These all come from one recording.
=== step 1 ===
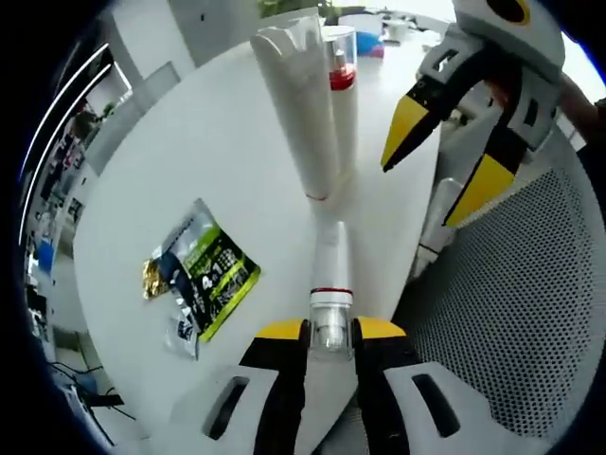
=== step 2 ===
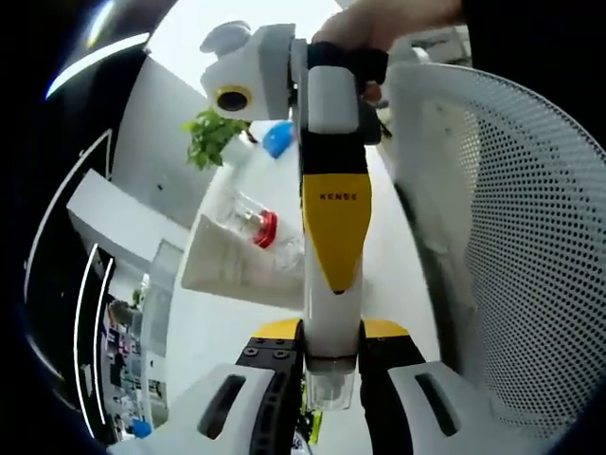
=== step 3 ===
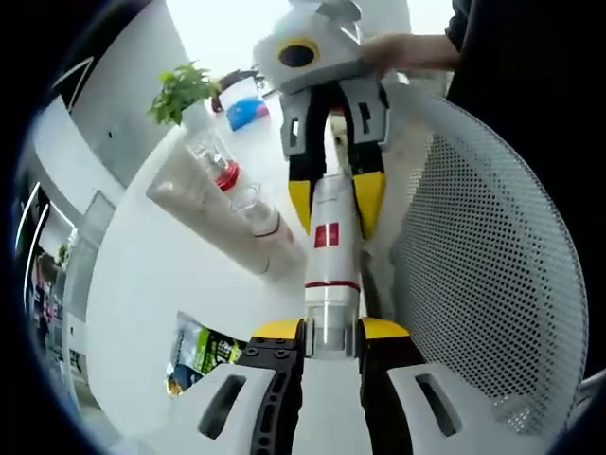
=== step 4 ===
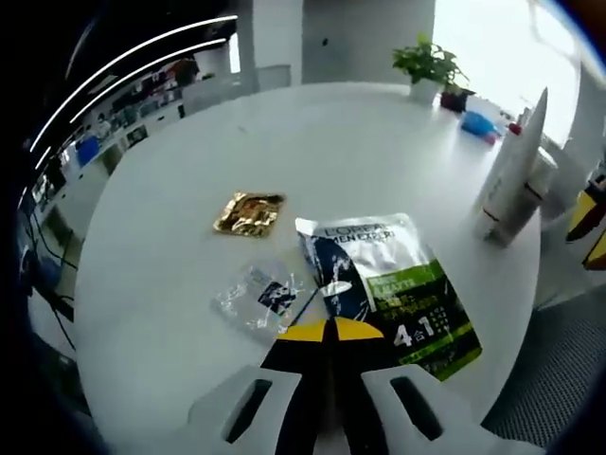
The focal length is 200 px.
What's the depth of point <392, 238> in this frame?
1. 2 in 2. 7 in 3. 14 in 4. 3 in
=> 2.
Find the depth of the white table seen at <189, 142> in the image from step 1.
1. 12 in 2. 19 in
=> 1.
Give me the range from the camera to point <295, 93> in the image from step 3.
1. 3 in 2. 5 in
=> 2.
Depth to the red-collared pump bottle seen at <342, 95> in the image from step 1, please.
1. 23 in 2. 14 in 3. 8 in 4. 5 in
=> 4.
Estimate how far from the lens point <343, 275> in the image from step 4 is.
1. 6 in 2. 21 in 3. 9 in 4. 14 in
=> 1.
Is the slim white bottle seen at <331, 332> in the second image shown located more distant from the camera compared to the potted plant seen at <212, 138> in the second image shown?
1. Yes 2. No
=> 2.
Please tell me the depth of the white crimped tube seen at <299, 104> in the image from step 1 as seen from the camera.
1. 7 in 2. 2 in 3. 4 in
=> 3.
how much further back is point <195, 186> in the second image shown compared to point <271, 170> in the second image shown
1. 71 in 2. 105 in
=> 1.
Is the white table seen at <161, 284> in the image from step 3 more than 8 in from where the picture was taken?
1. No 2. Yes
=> 2.
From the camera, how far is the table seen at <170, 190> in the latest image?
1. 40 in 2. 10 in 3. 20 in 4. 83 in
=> 2.
